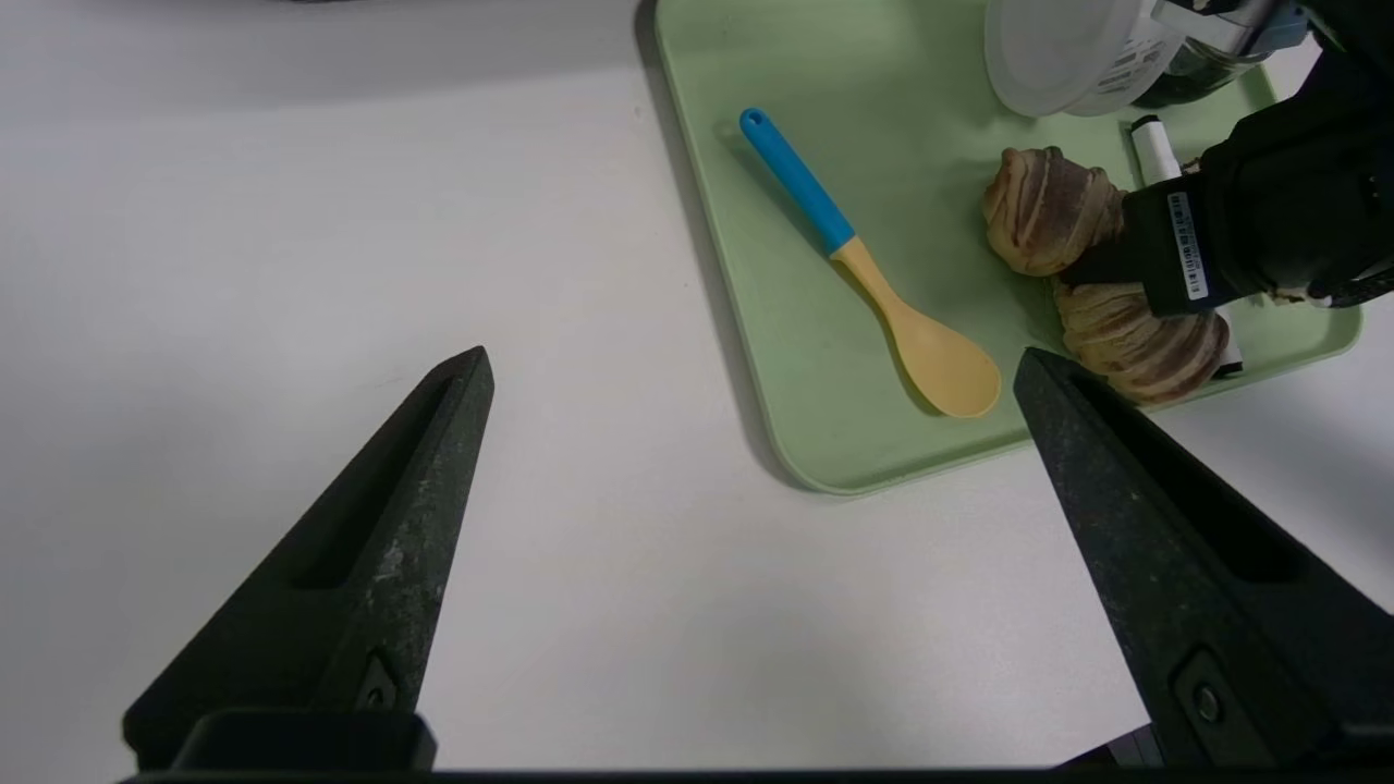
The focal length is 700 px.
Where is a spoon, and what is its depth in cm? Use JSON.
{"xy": [951, 368], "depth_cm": 34.1}
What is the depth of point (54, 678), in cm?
24.3
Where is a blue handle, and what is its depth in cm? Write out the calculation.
Position in the image: (801, 183)
Edges: (748, 109), (843, 245)
Size in the image = sqrt((843 - 748)^2 + (245 - 109)^2) = 166 px
True size: about 7.9 cm
Depth = focal length * true size / size in the image = 700 * 7.9 / 166 = 33.3 cm
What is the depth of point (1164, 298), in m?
0.295
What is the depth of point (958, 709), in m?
0.314
